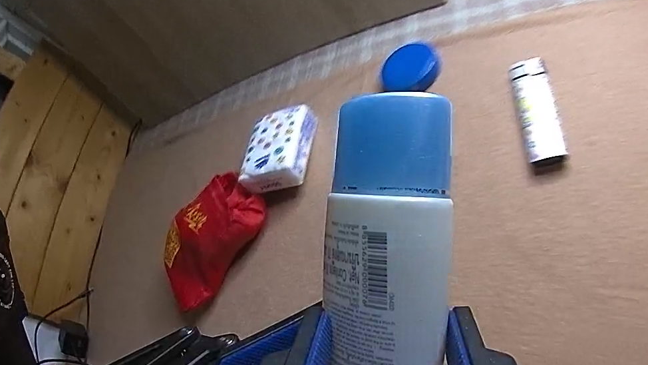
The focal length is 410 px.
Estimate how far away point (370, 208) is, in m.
0.112
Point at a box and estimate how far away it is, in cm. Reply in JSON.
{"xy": [282, 137], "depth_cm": 33.3}
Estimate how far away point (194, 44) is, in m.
0.452
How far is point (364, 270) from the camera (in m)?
0.112
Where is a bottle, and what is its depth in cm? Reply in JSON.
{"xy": [389, 218], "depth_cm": 11.1}
